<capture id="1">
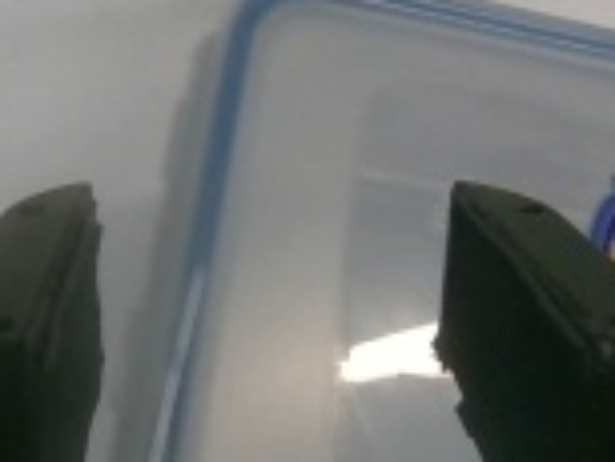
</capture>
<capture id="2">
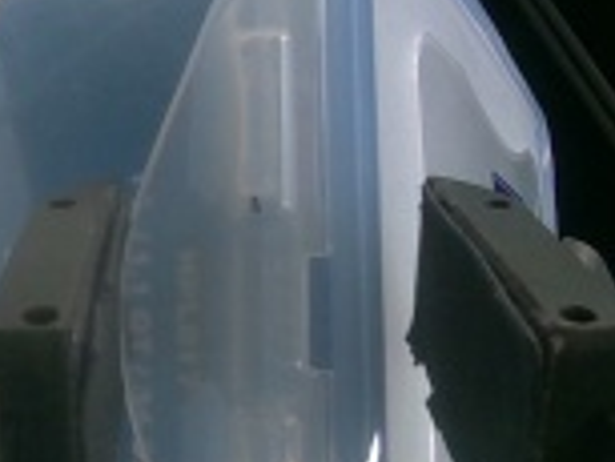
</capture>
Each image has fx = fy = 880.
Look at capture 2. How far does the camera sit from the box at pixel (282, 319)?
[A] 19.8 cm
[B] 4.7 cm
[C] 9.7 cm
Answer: C
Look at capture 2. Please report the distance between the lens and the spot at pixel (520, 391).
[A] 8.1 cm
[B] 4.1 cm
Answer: A
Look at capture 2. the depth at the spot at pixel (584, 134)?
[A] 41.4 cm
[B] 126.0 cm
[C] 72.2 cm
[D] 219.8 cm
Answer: B
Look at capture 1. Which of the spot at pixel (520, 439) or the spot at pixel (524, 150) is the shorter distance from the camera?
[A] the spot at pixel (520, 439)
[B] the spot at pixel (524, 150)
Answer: A
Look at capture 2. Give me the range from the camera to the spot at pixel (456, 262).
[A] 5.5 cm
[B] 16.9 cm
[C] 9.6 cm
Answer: C
